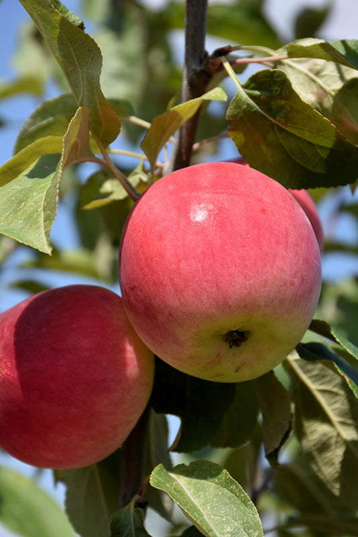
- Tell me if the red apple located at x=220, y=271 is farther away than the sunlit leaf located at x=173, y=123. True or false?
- false
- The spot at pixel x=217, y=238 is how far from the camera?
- 285 millimeters
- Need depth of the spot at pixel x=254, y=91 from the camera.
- 320 millimeters
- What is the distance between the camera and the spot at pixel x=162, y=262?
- 288 millimeters
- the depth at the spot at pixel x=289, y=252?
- 288 millimeters
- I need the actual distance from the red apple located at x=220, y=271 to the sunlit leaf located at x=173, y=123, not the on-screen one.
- 71 millimeters
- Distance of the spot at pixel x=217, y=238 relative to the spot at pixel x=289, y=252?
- 24 millimeters
